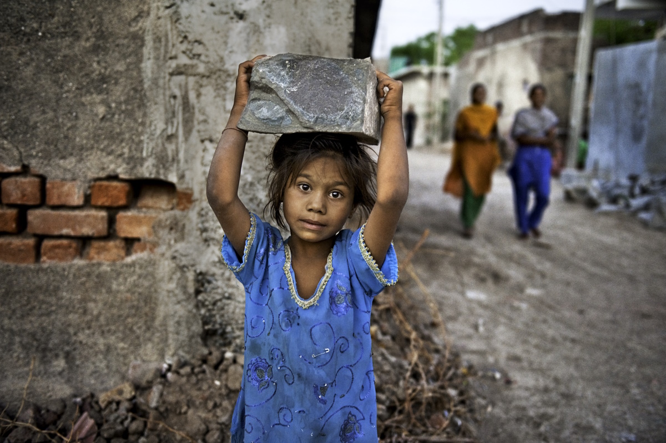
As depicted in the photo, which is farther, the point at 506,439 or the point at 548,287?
the point at 548,287

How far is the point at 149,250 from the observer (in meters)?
2.00

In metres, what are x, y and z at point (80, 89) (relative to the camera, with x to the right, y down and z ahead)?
(-0.93, -0.49, 1.87)

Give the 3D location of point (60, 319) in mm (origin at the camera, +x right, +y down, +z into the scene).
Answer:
(-1039, 373, 1928)

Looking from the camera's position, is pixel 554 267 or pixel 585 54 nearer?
pixel 554 267

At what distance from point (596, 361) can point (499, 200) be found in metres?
5.38

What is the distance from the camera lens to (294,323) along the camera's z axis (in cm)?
133

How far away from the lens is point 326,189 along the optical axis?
1.28 meters

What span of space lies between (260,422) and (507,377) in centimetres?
190

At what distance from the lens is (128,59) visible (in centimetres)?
188

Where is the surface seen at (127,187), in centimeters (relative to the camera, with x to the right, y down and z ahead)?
(-79, -13, 196)

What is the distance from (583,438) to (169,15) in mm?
2483

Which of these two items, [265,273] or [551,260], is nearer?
[265,273]

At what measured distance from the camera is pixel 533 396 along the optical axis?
2.63m

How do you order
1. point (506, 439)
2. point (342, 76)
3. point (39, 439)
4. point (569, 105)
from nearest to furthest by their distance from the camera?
point (342, 76) < point (39, 439) < point (506, 439) < point (569, 105)

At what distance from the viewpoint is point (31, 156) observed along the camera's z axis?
187 centimetres

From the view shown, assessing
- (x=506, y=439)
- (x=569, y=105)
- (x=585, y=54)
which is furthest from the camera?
(x=569, y=105)

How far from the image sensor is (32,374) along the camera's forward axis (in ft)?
6.28

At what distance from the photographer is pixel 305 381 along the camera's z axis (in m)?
1.32

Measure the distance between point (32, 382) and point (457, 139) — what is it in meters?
4.97

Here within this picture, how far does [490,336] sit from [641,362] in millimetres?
869

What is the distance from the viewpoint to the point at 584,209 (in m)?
7.59

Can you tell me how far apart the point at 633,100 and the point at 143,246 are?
28.9 feet
